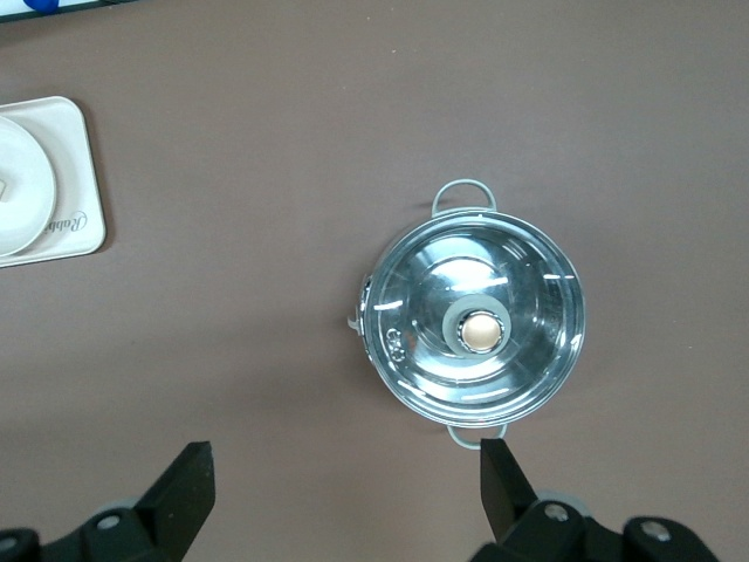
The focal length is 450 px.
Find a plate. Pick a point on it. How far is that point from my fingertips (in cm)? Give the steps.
Where the fingertips would meet: at (347, 447), depth ≈ 16.4 cm
Plate: at (27, 175), depth ≈ 64.0 cm
Ahead = object depth − fingertip depth = 64.0 − 16.4 = 47.6 cm
Right of the fingertips ≈ -48.8 cm
Down from the fingertips ≈ -21.4 cm
Straight-line distance = √(ahead² + right² + down²) = √(47.6² + (-48.8)² + (-21.4)²) = 71.5 cm
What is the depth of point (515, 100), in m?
0.596
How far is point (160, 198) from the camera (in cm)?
63.6
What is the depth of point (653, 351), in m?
0.617
